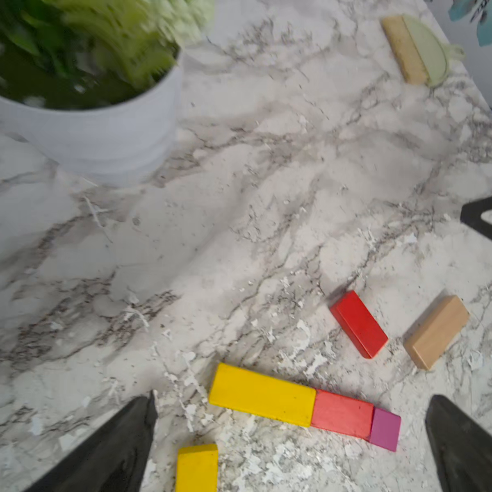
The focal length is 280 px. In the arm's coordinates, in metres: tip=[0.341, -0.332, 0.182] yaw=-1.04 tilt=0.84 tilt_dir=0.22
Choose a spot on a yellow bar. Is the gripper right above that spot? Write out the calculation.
Yellow bar: pixel (260, 400)
Where the gripper would land: (225, 372)
Offset right in the picture: about 0.030 m
Offset up in the picture: about -0.021 m
Picture right, in the arm's axes = (cos(yaw), sin(yaw)) = (cos(-1.04), sin(-1.04)) = (0.506, -0.862)
Picture up, in the arm's axes = (-sin(yaw), cos(yaw)) = (0.862, 0.506)
Move = offset right * picture right + offset up * picture up = 0.030 * (0.506, -0.862) + (-0.021) * (0.862, 0.506) = (-0.003, -0.036) m
Goal = tip + move = (0.341, -0.332) + (-0.003, -0.036) = (0.338, -0.368) m
Length of the move = sqrt((-0.003)^2 + (-0.036)^2) = 0.036 m
Lined up (within 0.02 m)? 0.036 >= 0.02, so no
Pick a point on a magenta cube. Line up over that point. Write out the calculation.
Magenta cube: pixel (385, 429)
Where the gripper would land: (225, 372)
Offset right in the picture: about 0.153 m
Offset up in the picture: about -0.052 m
Picture right, in the arm's axes = (cos(yaw), sin(yaw)) = (cos(-1.04), sin(-1.04)) = (0.506, -0.862)
Picture up, in the arm's axes = (-sin(yaw), cos(yaw)) = (0.862, 0.506)
Move = offset right * picture right + offset up * picture up = 0.153 * (0.506, -0.862) + (-0.052) * (0.862, 0.506) = (0.033, -0.158) m
Goal = tip + move = (0.341, -0.332) + (0.033, -0.158) = (0.374, -0.490) m
Length of the move = sqrt(0.033^2 + (-0.158)^2) = 0.161 m
Lined up to begin with (within 0.02 m)? 0.161 >= 0.02, so no
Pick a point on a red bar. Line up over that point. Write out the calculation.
Red bar: pixel (342, 414)
Where the gripper would land: (225, 372)
Offset right in the picture: about 0.107 m
Offset up in the picture: about -0.036 m
Picture right, in the arm's axes = (cos(yaw), sin(yaw)) = (cos(-1.04), sin(-1.04)) = (0.506, -0.862)
Picture up, in the arm's axes = (-sin(yaw), cos(yaw)) = (0.862, 0.506)
Move = offset right * picture right + offset up * picture up = 0.107 * (0.506, -0.862) + (-0.036) * (0.862, 0.506) = (0.023, -0.110) m
Goal = tip + move = (0.341, -0.332) + (0.023, -0.110) = (0.364, -0.442) m
Length of the move = sqrt(0.023^2 + (-0.110)^2) = 0.112 m
Lined up to begin with (within 0.02 m)? 0.112 >= 0.02, so no
